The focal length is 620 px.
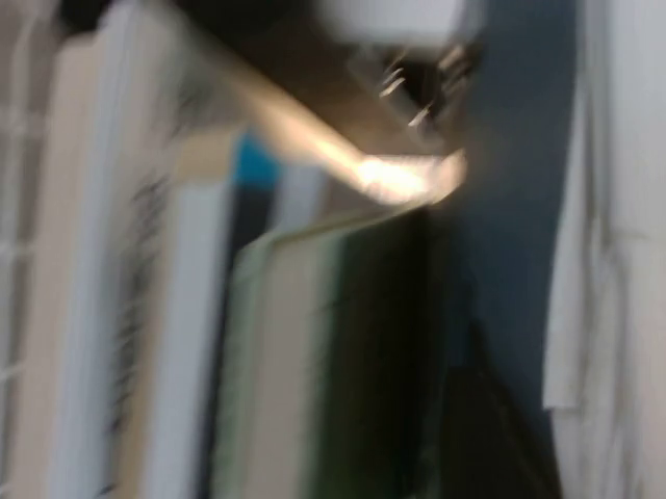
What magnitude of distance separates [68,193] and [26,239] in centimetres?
2.3

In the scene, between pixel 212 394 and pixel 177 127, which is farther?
pixel 177 127

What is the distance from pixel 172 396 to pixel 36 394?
6.8cm

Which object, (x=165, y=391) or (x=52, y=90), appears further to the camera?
(x=52, y=90)

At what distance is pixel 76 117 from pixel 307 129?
12.6 cm

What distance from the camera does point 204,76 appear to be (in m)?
0.22

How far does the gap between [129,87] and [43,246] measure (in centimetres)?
6.3

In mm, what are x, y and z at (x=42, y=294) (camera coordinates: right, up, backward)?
(-97, -14, -208)

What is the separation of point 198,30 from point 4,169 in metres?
0.08

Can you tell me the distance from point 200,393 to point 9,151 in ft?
0.34

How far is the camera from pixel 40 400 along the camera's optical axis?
20.8 centimetres

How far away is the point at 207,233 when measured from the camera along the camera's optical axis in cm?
16.5

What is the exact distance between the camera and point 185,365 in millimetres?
168

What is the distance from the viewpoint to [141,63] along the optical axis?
0.19 metres

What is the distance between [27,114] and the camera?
20.8 centimetres

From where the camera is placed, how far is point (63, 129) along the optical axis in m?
0.20

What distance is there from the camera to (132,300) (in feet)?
0.64

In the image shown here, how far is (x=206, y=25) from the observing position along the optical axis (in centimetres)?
20.4

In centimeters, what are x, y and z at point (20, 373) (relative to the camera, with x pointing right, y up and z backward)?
(-10.5, -4.1, -21.1)

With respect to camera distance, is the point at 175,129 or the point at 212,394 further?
the point at 175,129

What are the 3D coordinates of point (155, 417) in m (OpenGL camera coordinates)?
(-0.049, -0.045, -0.171)
